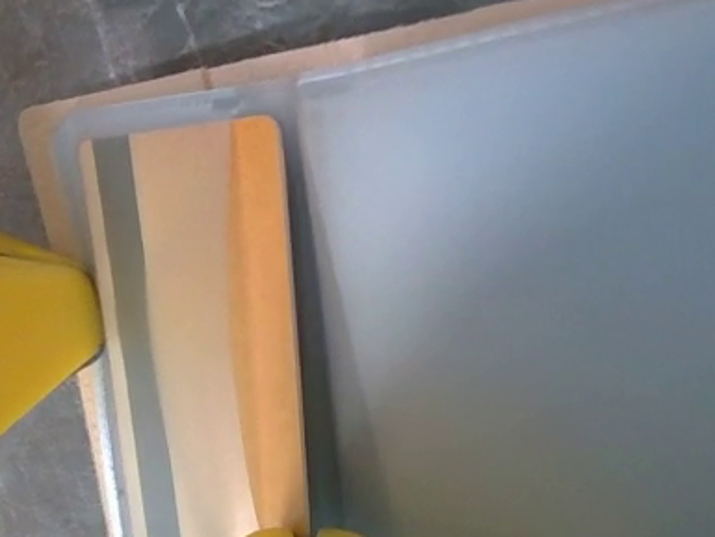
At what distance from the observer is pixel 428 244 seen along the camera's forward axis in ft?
0.27

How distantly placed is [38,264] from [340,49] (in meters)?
0.07

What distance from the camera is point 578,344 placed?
0.237 feet

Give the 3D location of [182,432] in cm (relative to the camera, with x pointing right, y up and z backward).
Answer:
(-2.9, -2.7, -11.8)

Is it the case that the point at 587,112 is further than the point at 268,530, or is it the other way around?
the point at 268,530

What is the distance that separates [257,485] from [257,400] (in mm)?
13

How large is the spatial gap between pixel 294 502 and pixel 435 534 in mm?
18

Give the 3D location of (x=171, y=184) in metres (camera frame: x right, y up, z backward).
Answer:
(-0.028, 0.012, -0.107)

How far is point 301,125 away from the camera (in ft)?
0.30

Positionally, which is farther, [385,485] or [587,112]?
[385,485]

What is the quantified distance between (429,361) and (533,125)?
2.9 cm

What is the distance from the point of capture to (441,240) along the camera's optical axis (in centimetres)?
8.0

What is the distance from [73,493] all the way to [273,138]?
0.425 ft

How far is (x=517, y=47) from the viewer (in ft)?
0.23

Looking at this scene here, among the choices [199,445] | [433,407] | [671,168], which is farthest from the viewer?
[199,445]

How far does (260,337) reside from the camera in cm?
9.2

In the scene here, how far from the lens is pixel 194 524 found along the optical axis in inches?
4.80

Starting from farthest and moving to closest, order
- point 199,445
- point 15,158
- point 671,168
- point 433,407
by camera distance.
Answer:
point 15,158 > point 199,445 > point 433,407 > point 671,168

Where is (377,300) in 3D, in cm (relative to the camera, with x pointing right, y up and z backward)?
(0.2, -0.4, -8.7)

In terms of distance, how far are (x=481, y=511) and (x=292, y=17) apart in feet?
0.21

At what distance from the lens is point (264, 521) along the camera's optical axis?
0.10 meters

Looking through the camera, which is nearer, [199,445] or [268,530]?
[268,530]

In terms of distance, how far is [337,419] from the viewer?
0.317 ft
